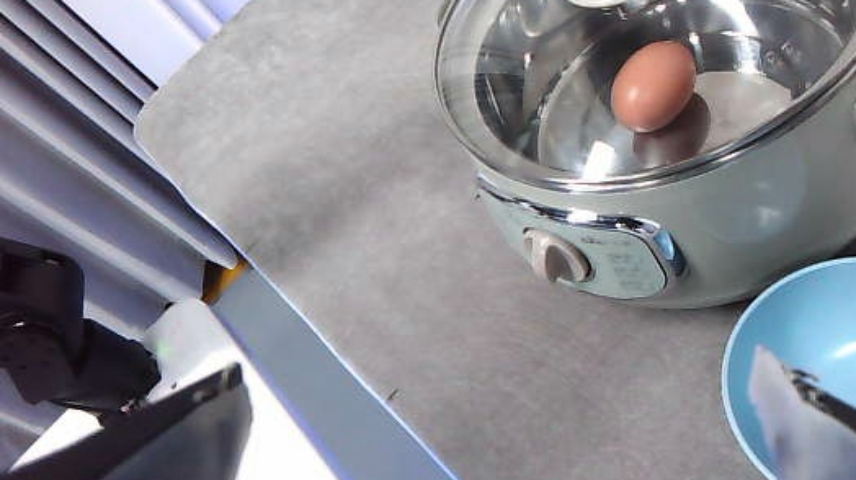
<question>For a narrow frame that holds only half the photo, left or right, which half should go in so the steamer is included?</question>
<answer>right</answer>
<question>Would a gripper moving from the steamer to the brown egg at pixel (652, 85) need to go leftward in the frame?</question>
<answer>yes</answer>
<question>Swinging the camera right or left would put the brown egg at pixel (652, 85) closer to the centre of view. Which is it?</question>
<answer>right</answer>
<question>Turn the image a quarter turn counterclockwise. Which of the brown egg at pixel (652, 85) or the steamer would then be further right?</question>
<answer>the steamer</answer>
